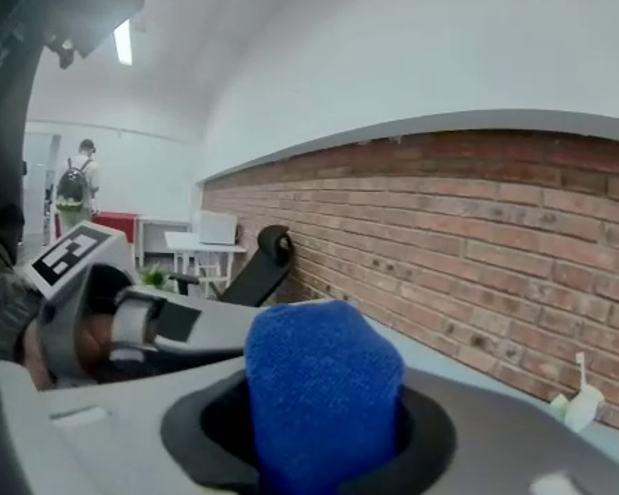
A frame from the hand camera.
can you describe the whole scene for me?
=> it's an indoor room with white upper walls and a long stretch of red brick along the right. a bright blue cloth sits between dark gripper parts up front, with a black and white square marker off to the left. further back there's a black chair, a white table and a person standing facing away.
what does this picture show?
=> a wrist or gripper camera view of a blue cloth held up close above a table, with a brick wall and a room behind it.
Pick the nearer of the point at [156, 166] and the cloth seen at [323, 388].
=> cloth seen at [323, 388]
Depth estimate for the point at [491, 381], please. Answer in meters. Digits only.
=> 0.41
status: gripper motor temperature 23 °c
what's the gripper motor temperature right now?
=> 23 °c
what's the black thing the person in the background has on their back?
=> a backpack
